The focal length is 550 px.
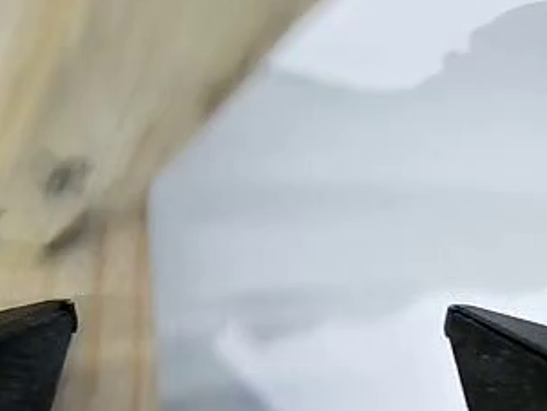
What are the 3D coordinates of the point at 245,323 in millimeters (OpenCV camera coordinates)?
(-7, 31, 142)

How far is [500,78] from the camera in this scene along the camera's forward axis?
24.8cm

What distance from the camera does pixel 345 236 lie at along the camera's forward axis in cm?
17.0

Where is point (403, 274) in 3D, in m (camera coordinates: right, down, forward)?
(0.041, 0.022, 0.171)

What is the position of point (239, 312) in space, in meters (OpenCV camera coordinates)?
(-0.009, 0.028, 0.142)

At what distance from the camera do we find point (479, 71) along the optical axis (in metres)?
0.244

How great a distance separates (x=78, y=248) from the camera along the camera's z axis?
0.118 metres

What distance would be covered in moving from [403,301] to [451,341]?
6.9 centimetres

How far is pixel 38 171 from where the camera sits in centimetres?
10.7

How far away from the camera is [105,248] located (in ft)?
0.407

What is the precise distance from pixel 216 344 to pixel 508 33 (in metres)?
0.215

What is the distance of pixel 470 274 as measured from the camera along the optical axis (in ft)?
0.602

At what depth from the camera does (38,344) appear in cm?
8.5

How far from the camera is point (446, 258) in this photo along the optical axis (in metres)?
0.182
